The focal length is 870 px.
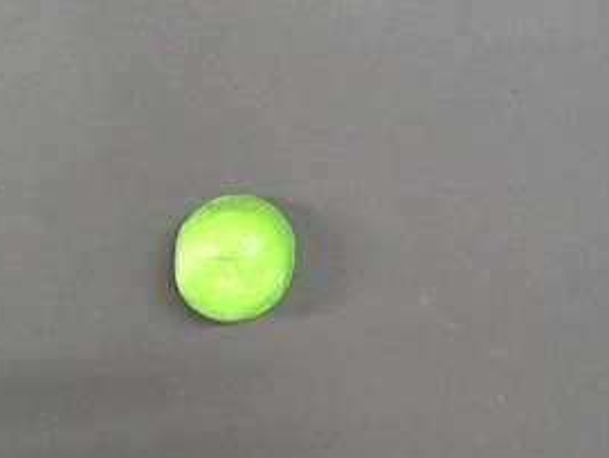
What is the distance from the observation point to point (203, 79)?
0.56 m

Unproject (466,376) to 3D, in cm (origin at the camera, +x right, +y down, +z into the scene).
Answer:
(11.0, 10.1, 59.0)

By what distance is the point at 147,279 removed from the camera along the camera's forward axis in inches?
22.68

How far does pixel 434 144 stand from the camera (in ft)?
1.86

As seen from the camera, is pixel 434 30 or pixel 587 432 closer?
pixel 434 30

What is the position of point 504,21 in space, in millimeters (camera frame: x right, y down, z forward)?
(124, -128, 555)

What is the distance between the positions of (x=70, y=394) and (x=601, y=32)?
419 millimetres

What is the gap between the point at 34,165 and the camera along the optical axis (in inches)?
22.17

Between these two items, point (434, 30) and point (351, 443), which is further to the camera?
point (351, 443)

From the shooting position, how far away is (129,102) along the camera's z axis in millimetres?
558

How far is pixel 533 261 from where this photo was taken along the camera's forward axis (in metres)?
0.58

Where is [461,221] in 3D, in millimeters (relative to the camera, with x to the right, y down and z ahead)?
(103, -4, 574)

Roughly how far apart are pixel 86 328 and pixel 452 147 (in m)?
0.27

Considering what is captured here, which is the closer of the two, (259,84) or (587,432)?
(259,84)

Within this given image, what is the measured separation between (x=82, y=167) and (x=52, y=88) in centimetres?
5.2

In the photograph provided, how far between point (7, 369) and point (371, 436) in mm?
254

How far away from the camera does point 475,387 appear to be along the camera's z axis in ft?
1.94

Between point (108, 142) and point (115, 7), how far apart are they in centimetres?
8.3

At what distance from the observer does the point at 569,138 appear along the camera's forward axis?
567mm

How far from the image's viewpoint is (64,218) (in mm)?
569

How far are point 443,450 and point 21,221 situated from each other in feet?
1.07
